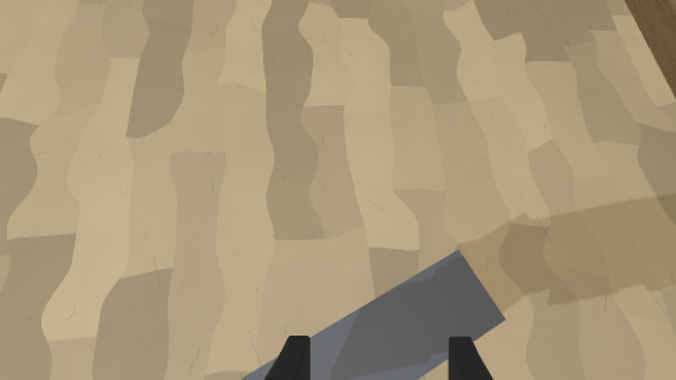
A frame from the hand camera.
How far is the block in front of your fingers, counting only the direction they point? 1.9 cm ahead.
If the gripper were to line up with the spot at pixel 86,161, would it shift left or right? Left for the spot at pixel 86,161.
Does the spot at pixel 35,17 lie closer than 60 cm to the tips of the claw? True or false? true
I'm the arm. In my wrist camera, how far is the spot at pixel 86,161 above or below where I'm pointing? About 6.4 cm up.
